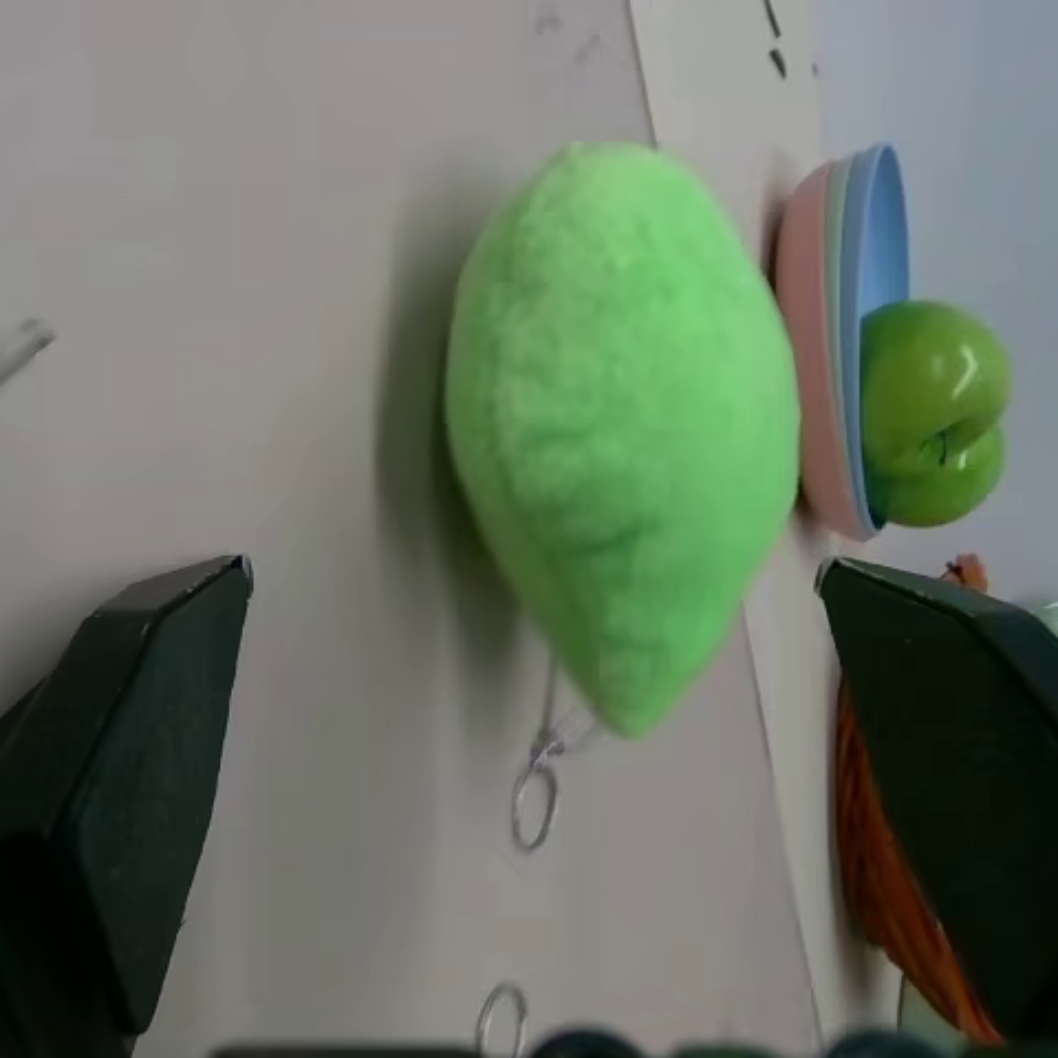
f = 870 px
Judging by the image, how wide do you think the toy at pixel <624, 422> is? About 6 cm across.
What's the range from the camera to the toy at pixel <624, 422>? Maybe 12 cm.
